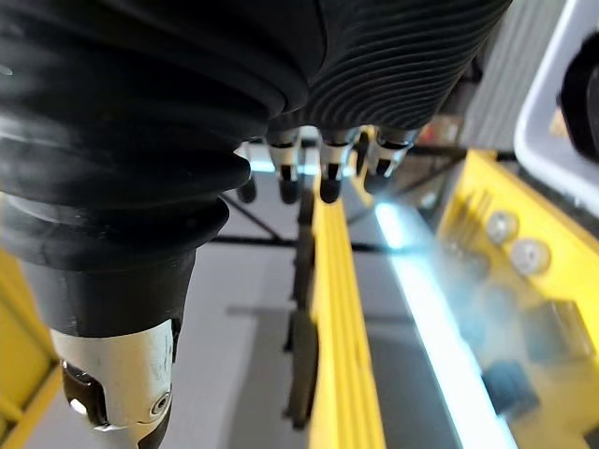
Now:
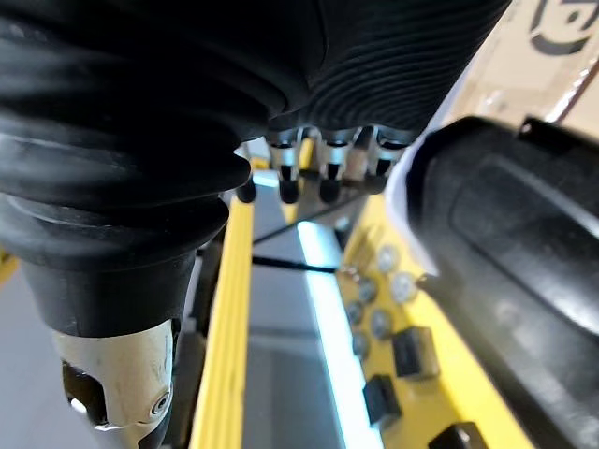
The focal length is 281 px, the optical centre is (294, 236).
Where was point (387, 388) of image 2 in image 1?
[515, 374]
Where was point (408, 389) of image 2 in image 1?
[547, 374]
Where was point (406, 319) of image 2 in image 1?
[537, 293]
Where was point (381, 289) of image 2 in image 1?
[495, 263]
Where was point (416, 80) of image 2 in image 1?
on the gripper
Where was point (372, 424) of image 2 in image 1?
[498, 414]
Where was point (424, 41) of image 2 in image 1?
on the gripper
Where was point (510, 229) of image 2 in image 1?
out of view
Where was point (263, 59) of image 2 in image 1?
on the gripper
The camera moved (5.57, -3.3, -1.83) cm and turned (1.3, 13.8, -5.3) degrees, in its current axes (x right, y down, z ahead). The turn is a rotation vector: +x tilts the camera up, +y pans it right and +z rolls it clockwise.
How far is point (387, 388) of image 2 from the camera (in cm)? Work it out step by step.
In image 1: (515, 374)
Lens distortion: small
With the camera's turn undone = (515, 374) rotated by (-1.3, -13.8, 5.3) degrees = (412, 377)
Shift in x = 412 − 387 = 25 px
Pixels from centre = 412 − 294 = 118 px
Depth = (focal length × move right − pixels from centre × move ahead) / shift = (281 × 5.57 − 118 × (-1.83)) / 25 = (1565.17 − (-215.94)) / 25 = 1781.11 / 25 = 71.2 cm
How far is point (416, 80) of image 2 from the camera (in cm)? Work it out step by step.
In image 1: it moves with the camera, so can't triangulate
Depth by eye ≈ 6.9 cm
